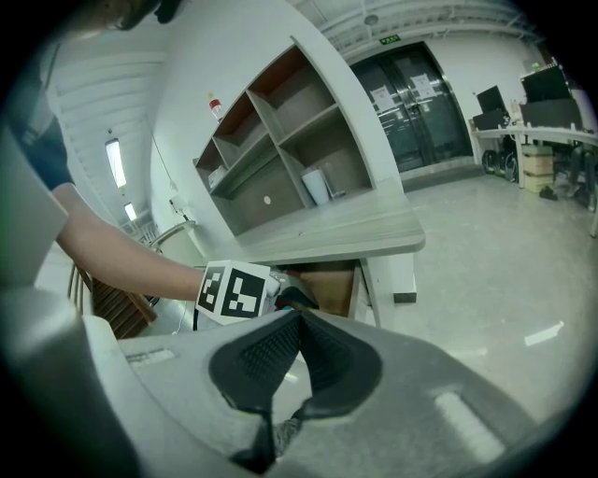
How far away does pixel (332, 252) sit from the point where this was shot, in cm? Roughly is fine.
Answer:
19
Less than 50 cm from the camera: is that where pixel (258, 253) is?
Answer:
Yes.
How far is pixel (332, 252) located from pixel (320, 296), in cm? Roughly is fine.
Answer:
17
